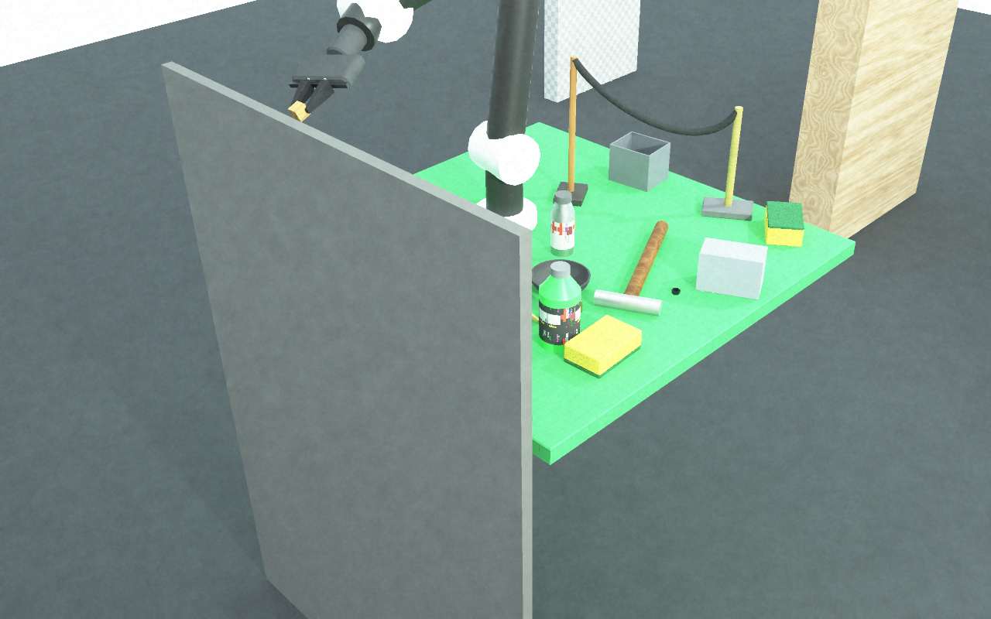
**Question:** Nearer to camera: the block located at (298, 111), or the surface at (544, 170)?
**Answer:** the block located at (298, 111)

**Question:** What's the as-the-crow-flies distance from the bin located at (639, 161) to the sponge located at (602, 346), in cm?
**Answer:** 61 cm

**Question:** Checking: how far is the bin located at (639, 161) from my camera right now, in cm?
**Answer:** 205 cm

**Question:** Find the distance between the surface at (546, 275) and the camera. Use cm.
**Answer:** 179 cm

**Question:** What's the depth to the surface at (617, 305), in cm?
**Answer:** 170 cm

